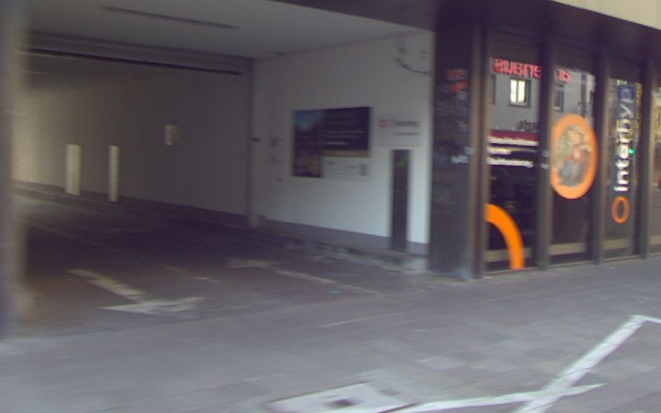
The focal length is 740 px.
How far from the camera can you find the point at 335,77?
10.9 meters

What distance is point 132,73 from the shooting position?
16.5 meters

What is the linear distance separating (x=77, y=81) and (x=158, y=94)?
13.8 ft

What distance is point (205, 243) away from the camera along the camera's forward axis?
38.6 feet

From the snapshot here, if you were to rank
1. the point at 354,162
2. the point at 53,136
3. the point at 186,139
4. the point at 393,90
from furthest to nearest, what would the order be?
the point at 53,136 → the point at 186,139 → the point at 354,162 → the point at 393,90

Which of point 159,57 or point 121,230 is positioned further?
point 121,230

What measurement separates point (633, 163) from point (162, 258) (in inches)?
280

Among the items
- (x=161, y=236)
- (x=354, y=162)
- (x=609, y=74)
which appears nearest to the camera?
(x=354, y=162)

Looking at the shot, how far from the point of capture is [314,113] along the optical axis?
1133cm

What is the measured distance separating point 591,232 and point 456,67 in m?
3.24

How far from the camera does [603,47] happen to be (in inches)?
397

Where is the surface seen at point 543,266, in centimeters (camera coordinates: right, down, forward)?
(278, 76, 949)

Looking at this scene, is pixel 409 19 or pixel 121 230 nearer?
pixel 409 19

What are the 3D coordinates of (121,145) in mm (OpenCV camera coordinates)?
(-4847, -1388, 17854)

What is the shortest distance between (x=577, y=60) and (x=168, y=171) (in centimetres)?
868

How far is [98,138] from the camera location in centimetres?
1921

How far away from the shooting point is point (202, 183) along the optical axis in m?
14.4

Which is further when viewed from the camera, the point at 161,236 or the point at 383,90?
the point at 161,236

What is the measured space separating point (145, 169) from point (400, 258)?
898cm

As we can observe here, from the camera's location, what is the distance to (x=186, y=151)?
49.2 ft

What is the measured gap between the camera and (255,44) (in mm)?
11399

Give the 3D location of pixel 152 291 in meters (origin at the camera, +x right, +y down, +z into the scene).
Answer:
(-1.79, 0.82, 7.75)

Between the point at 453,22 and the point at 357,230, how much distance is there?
3219 mm
